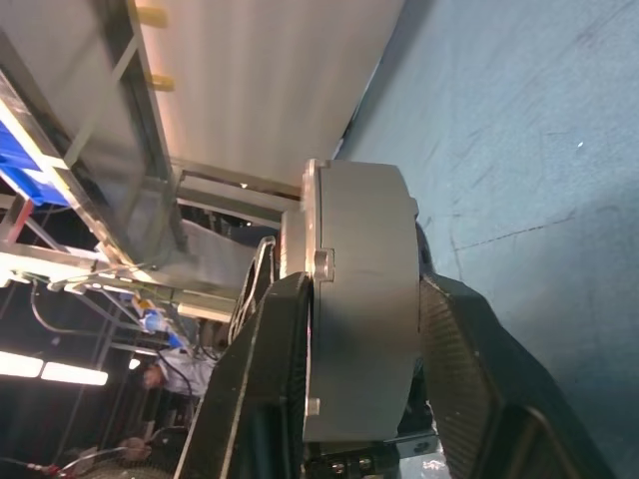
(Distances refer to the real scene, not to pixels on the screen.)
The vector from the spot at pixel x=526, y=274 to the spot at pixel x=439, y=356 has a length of 0.130 m.
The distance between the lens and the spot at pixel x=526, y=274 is 0.186 m.
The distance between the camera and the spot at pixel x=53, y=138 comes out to 0.518 m.
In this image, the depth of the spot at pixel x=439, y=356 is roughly 0.080 m.
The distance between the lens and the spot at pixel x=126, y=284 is 1.031 m.
